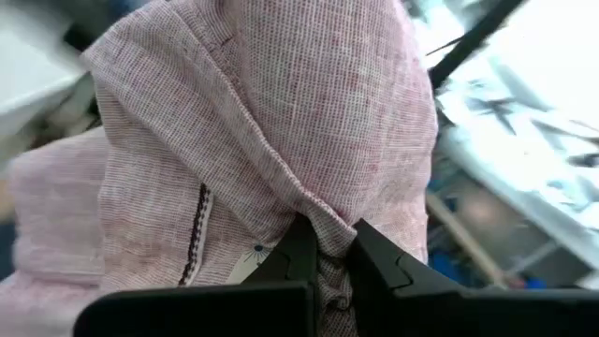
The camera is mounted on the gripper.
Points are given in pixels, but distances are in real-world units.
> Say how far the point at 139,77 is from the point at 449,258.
Close to 434.1 centimetres.
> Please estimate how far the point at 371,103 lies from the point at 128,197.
The distance is about 9.4 centimetres.
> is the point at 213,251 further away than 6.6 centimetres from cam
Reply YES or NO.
YES.
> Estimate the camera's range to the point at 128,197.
It's about 11.3 centimetres away.
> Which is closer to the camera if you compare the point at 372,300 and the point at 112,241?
Closer: the point at 372,300
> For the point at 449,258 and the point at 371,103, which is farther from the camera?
The point at 449,258 is further away.
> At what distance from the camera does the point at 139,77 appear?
Looks like 10.2 centimetres.
